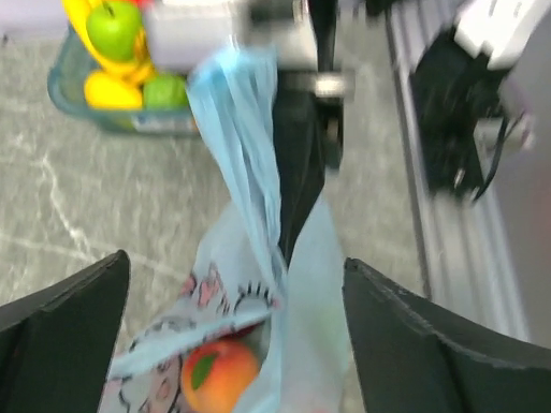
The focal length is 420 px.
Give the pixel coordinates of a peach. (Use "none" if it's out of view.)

x=216, y=377

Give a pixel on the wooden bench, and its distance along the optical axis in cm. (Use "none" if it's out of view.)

none

